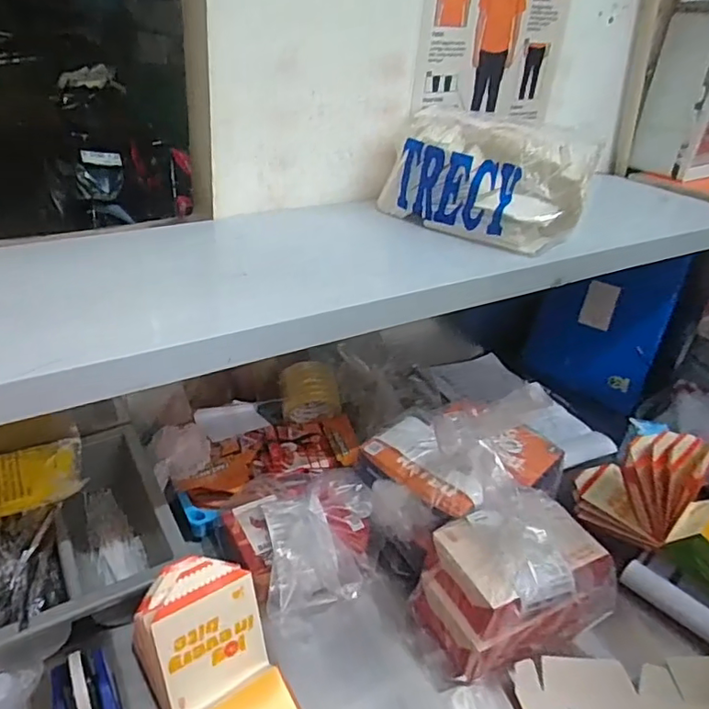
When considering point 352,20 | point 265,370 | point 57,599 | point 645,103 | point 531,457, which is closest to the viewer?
point 57,599

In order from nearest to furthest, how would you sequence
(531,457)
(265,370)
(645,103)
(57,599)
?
(57,599) → (531,457) → (265,370) → (645,103)

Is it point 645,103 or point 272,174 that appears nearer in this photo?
point 272,174

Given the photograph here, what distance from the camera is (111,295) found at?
0.757 meters

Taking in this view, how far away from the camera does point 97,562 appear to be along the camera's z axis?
73.8 centimetres

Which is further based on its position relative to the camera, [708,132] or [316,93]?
[708,132]

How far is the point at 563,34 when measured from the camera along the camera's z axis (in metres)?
0.919

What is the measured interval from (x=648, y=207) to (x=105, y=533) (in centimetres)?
107.8

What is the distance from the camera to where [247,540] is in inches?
29.09

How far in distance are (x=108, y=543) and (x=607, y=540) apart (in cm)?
70.9

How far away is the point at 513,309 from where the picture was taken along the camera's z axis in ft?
4.255

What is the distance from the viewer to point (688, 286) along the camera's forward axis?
3.241 ft

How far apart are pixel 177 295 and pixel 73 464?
27.4 cm

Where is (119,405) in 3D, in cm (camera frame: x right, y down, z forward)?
(-37.4, 8.0, 86.6)

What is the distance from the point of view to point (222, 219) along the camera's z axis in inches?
30.48

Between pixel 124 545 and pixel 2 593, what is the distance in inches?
6.57

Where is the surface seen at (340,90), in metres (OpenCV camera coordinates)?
(-0.022, -0.370, 0.769)

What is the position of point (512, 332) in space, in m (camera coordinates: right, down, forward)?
(0.350, -0.053, 1.326)

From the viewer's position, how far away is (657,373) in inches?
42.98

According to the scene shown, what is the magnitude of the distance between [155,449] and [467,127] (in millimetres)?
660

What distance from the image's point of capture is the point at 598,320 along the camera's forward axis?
3.698 ft

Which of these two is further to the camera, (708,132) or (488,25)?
(708,132)

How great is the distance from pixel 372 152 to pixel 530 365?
2.230 feet
